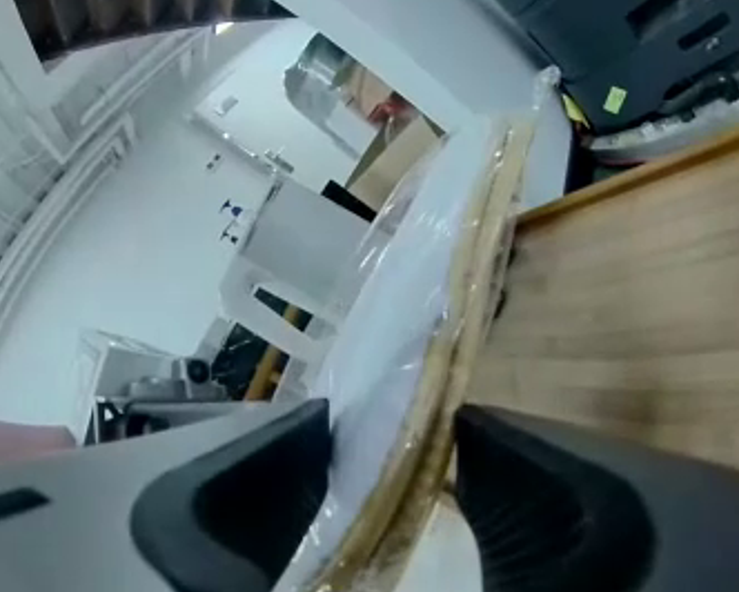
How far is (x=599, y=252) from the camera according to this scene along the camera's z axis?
23.8 cm

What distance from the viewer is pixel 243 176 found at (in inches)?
122.23

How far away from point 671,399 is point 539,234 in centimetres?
20.4

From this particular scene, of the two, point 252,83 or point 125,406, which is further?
point 252,83

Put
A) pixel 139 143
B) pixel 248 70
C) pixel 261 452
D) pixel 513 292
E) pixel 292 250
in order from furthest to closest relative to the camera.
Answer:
pixel 248 70 → pixel 139 143 → pixel 292 250 → pixel 513 292 → pixel 261 452

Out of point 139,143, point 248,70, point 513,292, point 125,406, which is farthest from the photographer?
point 248,70

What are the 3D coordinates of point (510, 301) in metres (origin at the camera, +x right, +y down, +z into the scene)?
(0.139, 0.008, 0.316)

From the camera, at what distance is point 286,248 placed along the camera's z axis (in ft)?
1.218

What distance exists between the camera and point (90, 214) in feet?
8.436

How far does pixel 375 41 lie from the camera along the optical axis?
53.8cm

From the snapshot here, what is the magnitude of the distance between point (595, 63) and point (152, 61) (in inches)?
129.00

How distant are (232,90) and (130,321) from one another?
251.6cm

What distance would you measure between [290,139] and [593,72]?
3.288 metres

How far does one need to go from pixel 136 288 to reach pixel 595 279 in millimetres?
3325

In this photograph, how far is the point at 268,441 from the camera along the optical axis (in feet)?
0.250

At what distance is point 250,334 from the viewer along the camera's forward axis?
1.933ft

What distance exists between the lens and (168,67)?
101.37 inches

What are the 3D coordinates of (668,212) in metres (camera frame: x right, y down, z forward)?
(0.218, -0.055, 0.188)

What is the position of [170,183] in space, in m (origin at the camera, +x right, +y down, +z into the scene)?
(-1.902, -1.009, 2.855)

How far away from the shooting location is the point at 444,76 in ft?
1.887

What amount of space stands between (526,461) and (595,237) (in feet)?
0.832

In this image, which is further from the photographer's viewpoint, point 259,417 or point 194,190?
point 194,190

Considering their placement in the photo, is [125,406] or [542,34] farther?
[542,34]
